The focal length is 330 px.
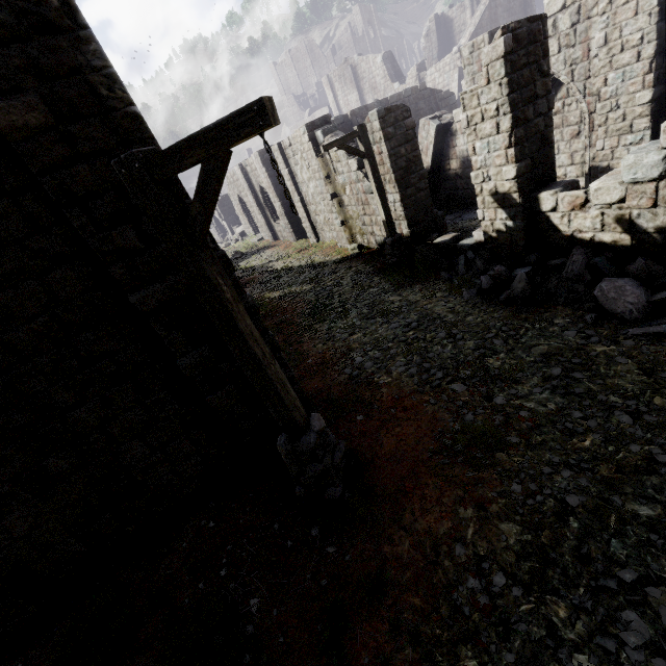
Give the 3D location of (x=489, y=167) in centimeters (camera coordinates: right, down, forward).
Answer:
(378, -401, 805)

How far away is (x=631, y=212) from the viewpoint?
251 inches

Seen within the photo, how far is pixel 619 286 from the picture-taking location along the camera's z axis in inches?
244

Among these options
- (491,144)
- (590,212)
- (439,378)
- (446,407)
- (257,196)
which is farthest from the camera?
(257,196)

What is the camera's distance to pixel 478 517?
3998 mm

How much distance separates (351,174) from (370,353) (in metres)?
9.50

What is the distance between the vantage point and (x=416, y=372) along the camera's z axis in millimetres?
6742

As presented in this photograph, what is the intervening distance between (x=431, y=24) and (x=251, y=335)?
48664mm

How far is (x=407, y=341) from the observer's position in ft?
25.4

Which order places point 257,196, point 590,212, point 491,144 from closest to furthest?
point 590,212
point 491,144
point 257,196

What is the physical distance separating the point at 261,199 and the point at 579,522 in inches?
1095

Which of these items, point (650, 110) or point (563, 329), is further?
point (650, 110)

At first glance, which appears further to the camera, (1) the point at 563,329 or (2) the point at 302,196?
(2) the point at 302,196

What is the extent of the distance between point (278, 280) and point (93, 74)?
13.3 meters

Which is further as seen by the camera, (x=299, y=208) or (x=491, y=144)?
(x=299, y=208)

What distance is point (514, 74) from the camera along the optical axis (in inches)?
265

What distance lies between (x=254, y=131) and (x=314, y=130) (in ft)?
47.4

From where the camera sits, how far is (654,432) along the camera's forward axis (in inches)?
159

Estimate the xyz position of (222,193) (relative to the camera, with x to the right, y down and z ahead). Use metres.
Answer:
(-23.90, -30.18, 71.81)

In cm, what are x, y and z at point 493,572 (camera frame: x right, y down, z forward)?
(168, 251, 348)

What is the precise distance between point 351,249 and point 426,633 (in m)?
14.8

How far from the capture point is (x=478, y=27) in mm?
28250

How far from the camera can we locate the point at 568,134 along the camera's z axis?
1128cm
